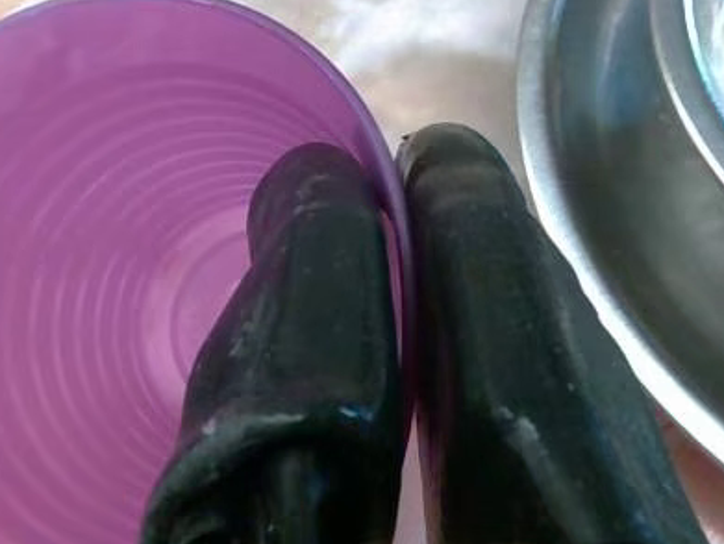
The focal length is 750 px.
Distance of the spot at 723,248 relative to the spot at 97,269? Measure in mm. No need to be exact. Just the number. -> 114
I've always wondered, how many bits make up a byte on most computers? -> Eight bits
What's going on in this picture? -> Two dark gripper fingers straddle the rim of a purple, ringed plastic container, with a shiny round metal object to the right on a pale surface.
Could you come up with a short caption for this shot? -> Black gripper fingers pinch the rim of a purple container.
how far between the purple plastic cup at 45,306 and the spot at 667,404
Measure in mm. No need to be exact. Just the number. -> 110
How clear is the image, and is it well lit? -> It is fairly bright but a bit soft, with little fine detail.
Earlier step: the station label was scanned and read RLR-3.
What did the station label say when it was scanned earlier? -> The station label read RLR-3.
Estimate, in the real 3D scene, the distance from the spot at 204,380 to the spot at 23,132. Measure in mm. No need to be exact. Just the number. -> 80
